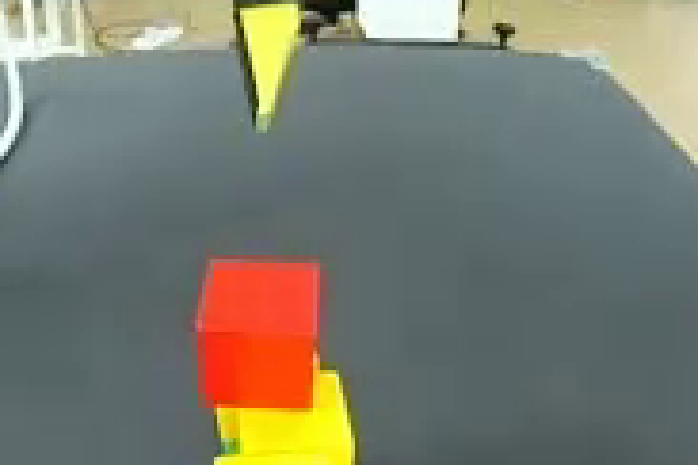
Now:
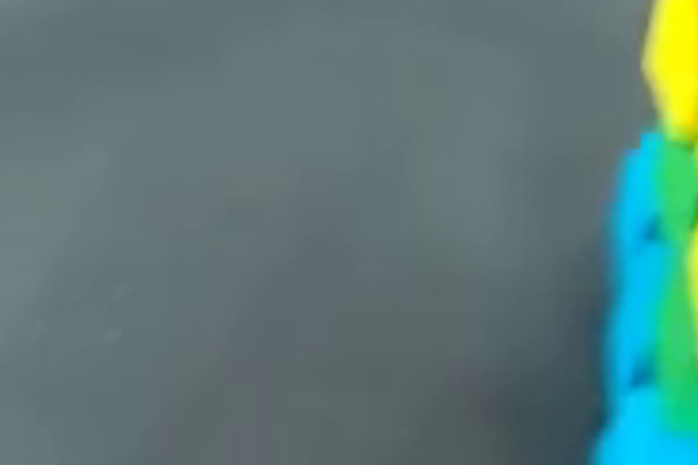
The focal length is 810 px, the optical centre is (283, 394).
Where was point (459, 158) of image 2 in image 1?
[115, 444]
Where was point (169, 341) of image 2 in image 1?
out of view
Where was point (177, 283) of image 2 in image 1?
out of view
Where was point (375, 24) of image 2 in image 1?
[57, 331]
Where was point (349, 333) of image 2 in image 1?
out of view
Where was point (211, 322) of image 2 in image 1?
out of view
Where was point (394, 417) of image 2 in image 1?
out of view
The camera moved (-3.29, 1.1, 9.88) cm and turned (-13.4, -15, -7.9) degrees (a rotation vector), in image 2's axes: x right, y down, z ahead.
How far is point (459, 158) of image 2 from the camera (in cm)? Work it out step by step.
Same point in image 1: (115, 444)
Lens distortion: too large to triangulate
Depth ≈ 23.7 cm
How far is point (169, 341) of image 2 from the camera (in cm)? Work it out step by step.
Same point in image 1: out of view, so can't triangulate
Depth ≈ 21.0 cm
